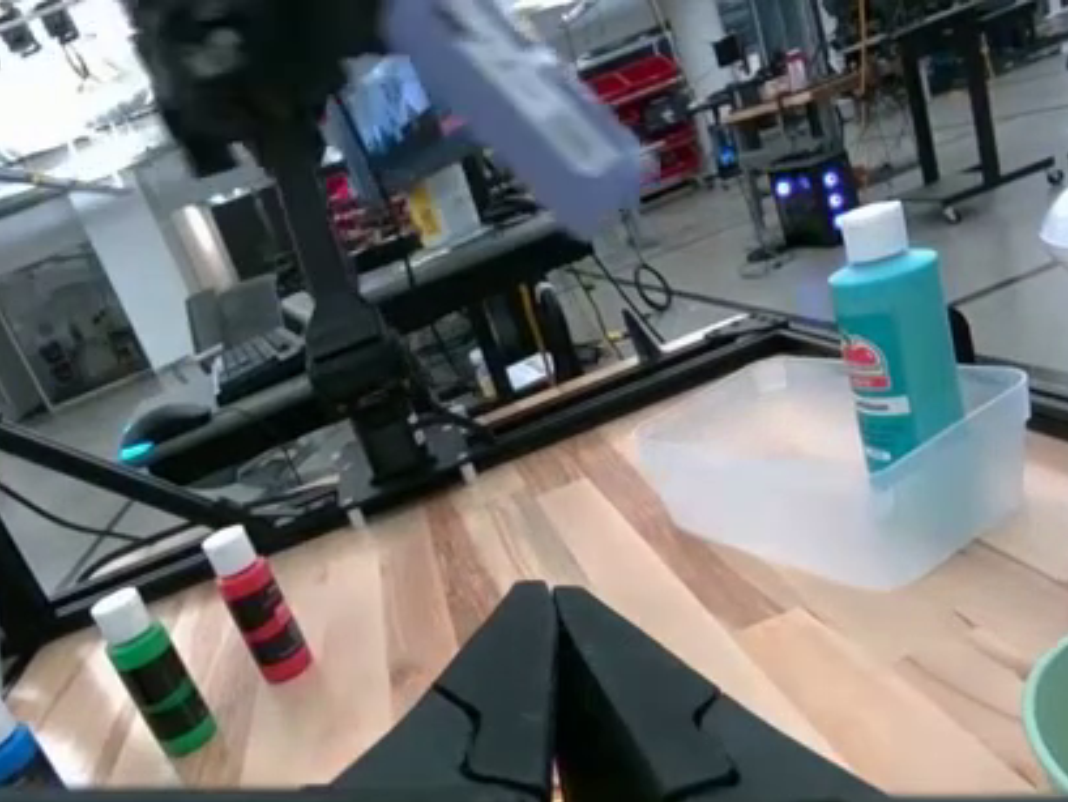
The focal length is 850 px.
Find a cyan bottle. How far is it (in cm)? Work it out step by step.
Location: (886, 286)
Endpoints: (845, 343), (945, 323)
Apparent size = √((945 - 845)² + (343 - 323)²) = 102 px
Physical size ≈ 4.5 cm
Distance from the camera = focal length · physical size / apparent size = 850 · 4.5 / 102 = 37.5 cm
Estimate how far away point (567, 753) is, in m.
0.088
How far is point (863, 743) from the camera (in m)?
0.322
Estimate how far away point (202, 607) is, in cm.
70.7
